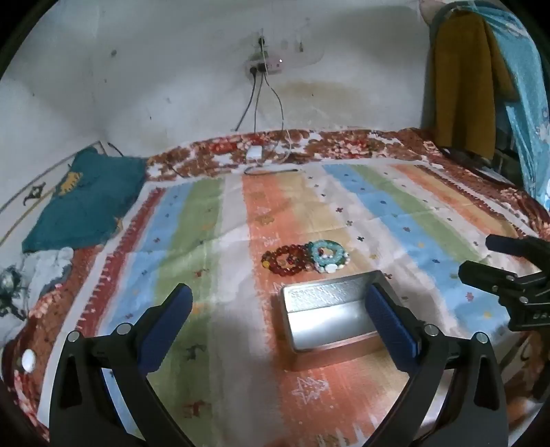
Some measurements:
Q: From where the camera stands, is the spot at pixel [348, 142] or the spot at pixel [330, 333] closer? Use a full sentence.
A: For the spot at pixel [348, 142] versus the spot at pixel [330, 333], closer to the camera is the spot at pixel [330, 333].
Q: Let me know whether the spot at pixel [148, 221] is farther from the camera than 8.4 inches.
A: yes
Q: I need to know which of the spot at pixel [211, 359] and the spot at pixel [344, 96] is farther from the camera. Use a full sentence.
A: Looking at the spot at pixel [211, 359] and the spot at pixel [344, 96], the one further back is the spot at pixel [344, 96].
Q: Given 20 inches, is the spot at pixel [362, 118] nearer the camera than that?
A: no
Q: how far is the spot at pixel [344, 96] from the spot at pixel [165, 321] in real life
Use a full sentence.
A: The spot at pixel [165, 321] and the spot at pixel [344, 96] are 50.1 inches apart.
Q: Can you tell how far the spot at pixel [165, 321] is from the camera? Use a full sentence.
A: In camera coordinates, the spot at pixel [165, 321] has a depth of 3.1 inches.
